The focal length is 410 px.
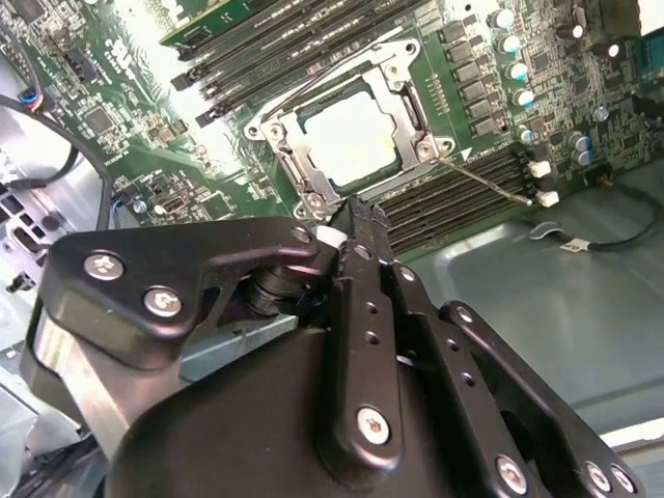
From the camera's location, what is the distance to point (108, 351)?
0.067m

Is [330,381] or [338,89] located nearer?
[330,381]

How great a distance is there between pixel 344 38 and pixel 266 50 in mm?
40

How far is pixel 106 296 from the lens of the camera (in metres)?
0.064

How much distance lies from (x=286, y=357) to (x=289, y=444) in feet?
0.059

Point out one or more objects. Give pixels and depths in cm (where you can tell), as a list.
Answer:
- green motherboard (125, 114): 22.6 cm
- cpu cover (307, 166): 23.3 cm
- thin wire lever (499, 189)

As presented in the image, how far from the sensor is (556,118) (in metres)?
0.225

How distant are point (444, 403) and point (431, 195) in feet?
0.604

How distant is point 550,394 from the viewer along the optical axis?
0.098 m

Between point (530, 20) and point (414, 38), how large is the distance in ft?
0.189

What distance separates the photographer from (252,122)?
0.741 ft

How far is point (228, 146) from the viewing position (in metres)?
0.234

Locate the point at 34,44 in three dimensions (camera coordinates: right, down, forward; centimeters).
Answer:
(-15.1, -10.4, 20.9)

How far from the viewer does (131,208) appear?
254 mm

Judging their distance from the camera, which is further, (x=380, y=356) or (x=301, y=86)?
(x=301, y=86)

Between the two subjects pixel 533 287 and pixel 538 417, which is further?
pixel 533 287

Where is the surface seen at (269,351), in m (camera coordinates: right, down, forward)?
(-0.011, 0.019, 0.077)

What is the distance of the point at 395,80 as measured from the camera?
0.212 meters
